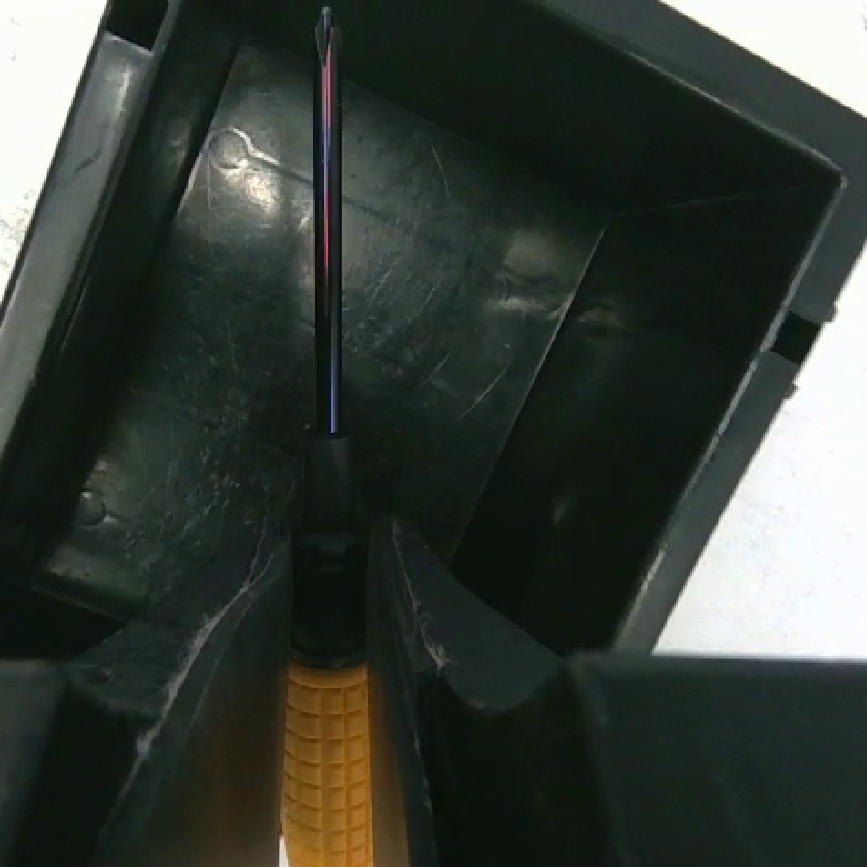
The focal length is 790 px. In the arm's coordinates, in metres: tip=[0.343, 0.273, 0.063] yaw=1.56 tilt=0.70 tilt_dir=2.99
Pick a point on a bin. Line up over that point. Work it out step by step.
Bin: at (33, 326)
Going straight down, the gripper lands at: (327, 532)
Gap right in the picture ≈ -0.045 m
Gap up in the picture ≈ 0.040 m
Picture right, in the arm's axes = (cos(yaw), sin(yaw)) = (cos(1.56), sin(1.56)) = (0.011, 1.000)
Picture up, in the arm's axes = (-sin(yaw), cos(yaw)) = (-1.000, 0.011)
Move = gap right × picture right + gap up × picture up = -0.045 × (0.011, 1.000) + 0.040 × (-1.000, 0.011) = (-0.040, -0.045) m
Goal = tip + move = (0.343, 0.273) + (-0.040, -0.045) = (0.303, 0.228) m
Distance to move = √((-0.040)² + (-0.045)²) = 0.060 m
Lined up to begin with (within 0.02 m)? 0.060 ≥ 0.02, so no
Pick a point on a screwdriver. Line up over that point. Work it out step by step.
Screwdriver: at (328, 756)
Going straight down, the gripper lands at: (327, 532)
Gap right in the picture ≈ -0.004 m
Gap up in the picture ≈ -0.027 m
Picture right, in the arm's axes = (cos(yaw), sin(yaw)) = (cos(1.56), sin(1.56)) = (0.011, 1.000)
Picture up, in the arm's axes = (-sin(yaw), cos(yaw)) = (-1.000, 0.011)
Move = gap right × picture right + gap up × picture up = -0.004 × (0.011, 1.000) + (-0.027) × (-1.000, 0.011) = (0.027, -0.004) m
Goal = tip + move = (0.343, 0.273) + (0.027, -0.004) = (0.370, 0.269) m
Distance to move = √(0.027² + (-0.004)²) = 0.027 m
Lined up to begin with (within 0.02 m)? 0.027 ≥ 0.02, so no
